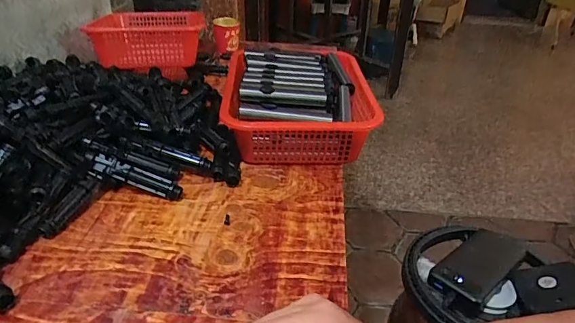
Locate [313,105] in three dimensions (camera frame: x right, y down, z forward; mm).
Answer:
(41, -88, 654)

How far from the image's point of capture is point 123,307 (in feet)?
1.464

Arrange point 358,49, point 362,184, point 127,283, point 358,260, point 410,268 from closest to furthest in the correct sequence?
point 127,283
point 410,268
point 358,260
point 362,184
point 358,49

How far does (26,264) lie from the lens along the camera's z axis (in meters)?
0.491

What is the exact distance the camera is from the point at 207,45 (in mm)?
1105

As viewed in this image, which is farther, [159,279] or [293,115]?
[293,115]

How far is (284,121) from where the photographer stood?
604mm

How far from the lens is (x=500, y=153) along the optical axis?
190.2 cm

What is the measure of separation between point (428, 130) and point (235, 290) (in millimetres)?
1798

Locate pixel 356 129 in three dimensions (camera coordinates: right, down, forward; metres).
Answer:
(0.100, -0.046, 0.601)

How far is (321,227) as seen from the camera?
55.6cm

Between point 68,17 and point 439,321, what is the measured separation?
912 mm

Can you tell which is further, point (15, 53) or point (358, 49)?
point (358, 49)

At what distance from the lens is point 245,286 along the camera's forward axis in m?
0.476

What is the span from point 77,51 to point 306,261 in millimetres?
772

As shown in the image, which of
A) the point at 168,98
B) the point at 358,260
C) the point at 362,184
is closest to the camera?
the point at 168,98

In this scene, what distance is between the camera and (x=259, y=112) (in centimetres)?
61.0

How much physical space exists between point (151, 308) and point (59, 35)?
690 millimetres

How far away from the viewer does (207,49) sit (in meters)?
1.107

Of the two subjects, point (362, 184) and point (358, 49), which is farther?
point (358, 49)

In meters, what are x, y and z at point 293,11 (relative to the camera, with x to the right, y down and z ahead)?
(0.035, -0.912, 2.516)

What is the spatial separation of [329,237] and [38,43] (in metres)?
0.697

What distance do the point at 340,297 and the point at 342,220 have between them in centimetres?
12.8
